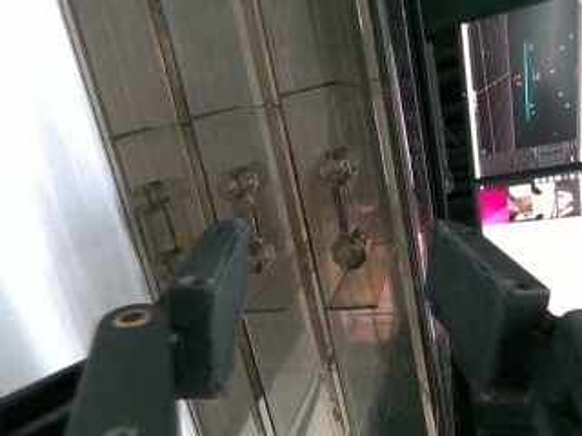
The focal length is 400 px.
Measured from the camera, the spot at pixel 135,331 is 6.1 centimetres away.
Weighing the spot at pixel 570,126 against the spot at pixel 110,258 for camera distance, the nearer is the spot at pixel 110,258.
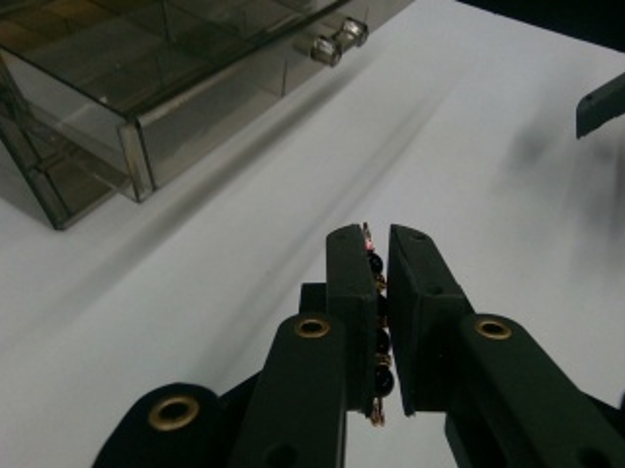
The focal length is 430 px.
Measured from the camera, the spot at pixel 458,153 is 27.4 centimetres away.
Weighing the spot at pixel 610,153 against the spot at pixel 555,242 for camera distance, the nearer is the spot at pixel 555,242.
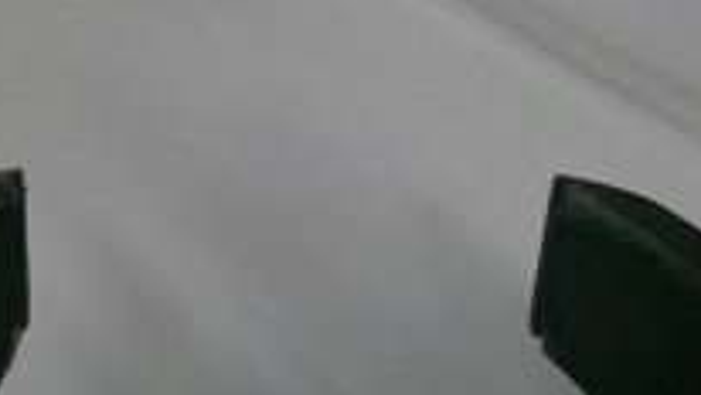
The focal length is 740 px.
Measured from the camera, the spot at pixel 301,185 is 16.6 centimetres away.
Weighing the spot at pixel 338,171 against the spot at pixel 73,311 for camera distance, the nearer is the spot at pixel 73,311.
